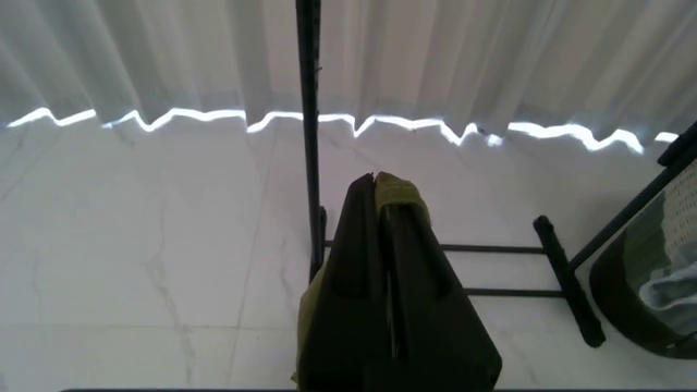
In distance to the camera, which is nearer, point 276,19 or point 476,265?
point 476,265

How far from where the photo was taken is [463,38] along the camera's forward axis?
1.201m

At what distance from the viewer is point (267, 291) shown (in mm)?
949

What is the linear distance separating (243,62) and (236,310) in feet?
2.652

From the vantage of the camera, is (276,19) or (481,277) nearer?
(481,277)

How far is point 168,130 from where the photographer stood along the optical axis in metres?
1.327

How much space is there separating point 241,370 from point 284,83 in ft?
3.211

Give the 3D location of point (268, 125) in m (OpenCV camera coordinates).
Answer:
(-0.310, -0.285, 1.387)

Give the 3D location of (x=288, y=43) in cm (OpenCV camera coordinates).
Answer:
(-20.5, -53.5, 121.1)

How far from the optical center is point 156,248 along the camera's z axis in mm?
1004

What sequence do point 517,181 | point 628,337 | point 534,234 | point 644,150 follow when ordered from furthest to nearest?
point 644,150 > point 517,181 > point 534,234 > point 628,337

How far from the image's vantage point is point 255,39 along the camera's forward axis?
118.5cm

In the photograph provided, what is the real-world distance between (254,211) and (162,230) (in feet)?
0.884

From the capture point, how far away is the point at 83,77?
3.896 feet

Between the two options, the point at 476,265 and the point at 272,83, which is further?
the point at 272,83

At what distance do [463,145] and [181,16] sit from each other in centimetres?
109.8

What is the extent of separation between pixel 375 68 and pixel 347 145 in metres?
0.294

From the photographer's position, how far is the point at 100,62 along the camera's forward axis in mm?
1188

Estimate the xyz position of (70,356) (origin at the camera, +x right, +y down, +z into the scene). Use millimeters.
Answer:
(-645, 367, 813)

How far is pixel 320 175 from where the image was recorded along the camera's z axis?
1.240m

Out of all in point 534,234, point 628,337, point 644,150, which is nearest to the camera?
point 628,337

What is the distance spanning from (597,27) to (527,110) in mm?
349

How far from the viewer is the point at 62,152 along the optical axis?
1.209 meters
